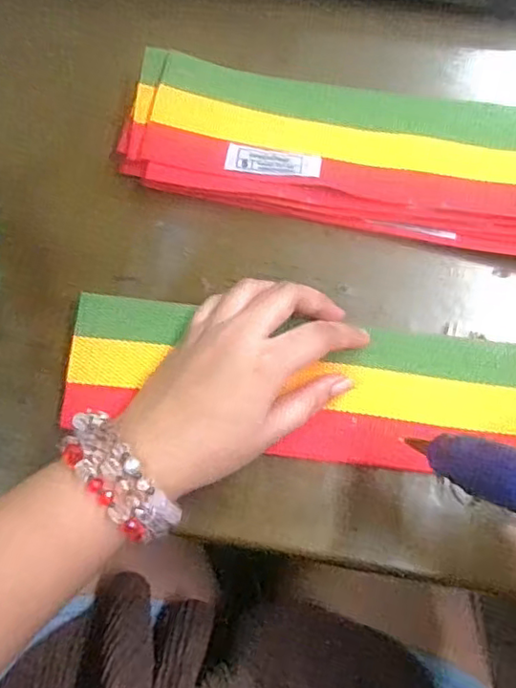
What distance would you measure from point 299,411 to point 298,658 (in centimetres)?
18.7

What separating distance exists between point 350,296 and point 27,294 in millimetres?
198

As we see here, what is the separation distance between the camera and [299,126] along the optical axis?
14.82 inches

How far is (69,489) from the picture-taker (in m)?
0.280

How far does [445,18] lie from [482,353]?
24.9 cm

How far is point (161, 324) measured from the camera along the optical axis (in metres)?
0.353

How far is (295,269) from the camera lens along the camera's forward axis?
0.368 m

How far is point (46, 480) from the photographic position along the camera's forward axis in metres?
0.287

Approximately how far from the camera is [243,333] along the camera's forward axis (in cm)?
30.2

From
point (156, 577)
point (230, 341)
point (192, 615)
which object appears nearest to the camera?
point (230, 341)

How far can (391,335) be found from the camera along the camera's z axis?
0.357 metres

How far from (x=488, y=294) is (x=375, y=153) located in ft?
0.366

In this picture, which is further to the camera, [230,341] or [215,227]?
[215,227]

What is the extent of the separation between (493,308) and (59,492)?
0.877ft

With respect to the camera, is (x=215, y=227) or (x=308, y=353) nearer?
(x=308, y=353)

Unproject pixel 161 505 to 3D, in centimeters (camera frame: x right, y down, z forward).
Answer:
(-4.7, 7.7, 28.5)

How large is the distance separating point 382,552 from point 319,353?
114 millimetres

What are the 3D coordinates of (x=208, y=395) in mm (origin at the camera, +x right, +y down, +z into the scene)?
(-24, 25, 292)

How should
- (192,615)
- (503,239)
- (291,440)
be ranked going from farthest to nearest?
(192,615) → (503,239) → (291,440)

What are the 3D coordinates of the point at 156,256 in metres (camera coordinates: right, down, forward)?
(-0.064, -0.055, 0.367)

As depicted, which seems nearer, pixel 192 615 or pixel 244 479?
pixel 244 479

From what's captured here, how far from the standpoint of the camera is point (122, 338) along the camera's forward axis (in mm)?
348

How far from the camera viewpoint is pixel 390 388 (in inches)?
13.71
